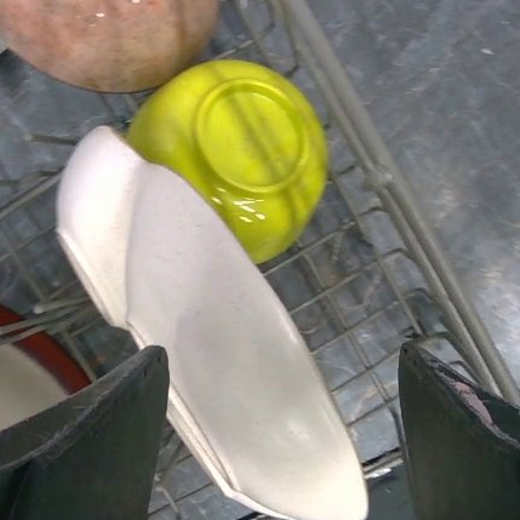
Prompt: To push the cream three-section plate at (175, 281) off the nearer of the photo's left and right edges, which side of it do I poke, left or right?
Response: Right.

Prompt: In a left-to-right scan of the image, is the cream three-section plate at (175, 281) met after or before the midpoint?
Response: Before.

